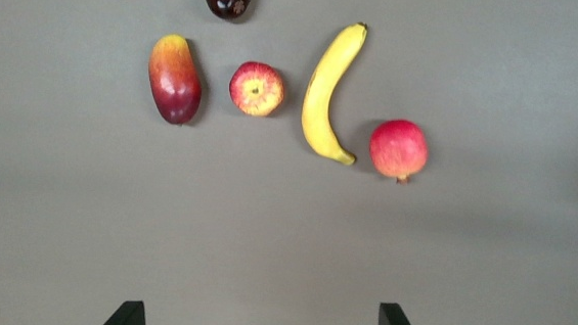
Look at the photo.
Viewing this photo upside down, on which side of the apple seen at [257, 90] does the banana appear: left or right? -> Left
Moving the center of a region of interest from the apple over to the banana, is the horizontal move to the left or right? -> Right
